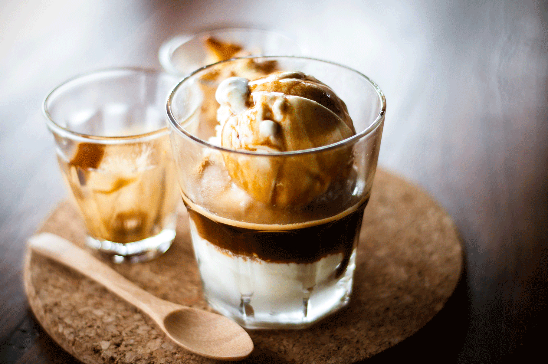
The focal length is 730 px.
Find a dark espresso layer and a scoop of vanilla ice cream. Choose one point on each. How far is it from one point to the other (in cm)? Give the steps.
Dark espresso layer: at (285, 238), depth ≈ 28.5 cm
Scoop of vanilla ice cream: at (283, 130), depth ≈ 27.4 cm
Gap across the image ≈ 4.1 cm
Depth gap = 28.5 - 27.4 = 1.1 cm
Total distance = sqrt(gap across the image^2 + depth gap^2) = sqrt(4.1^2 + 1.1^2) = 4.2 cm
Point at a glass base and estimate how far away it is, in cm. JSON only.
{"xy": [271, 288], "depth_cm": 30.5}
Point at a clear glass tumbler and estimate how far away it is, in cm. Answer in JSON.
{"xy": [272, 232], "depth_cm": 28.2}
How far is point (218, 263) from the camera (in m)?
0.311
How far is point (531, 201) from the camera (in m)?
0.400
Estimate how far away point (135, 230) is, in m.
0.367
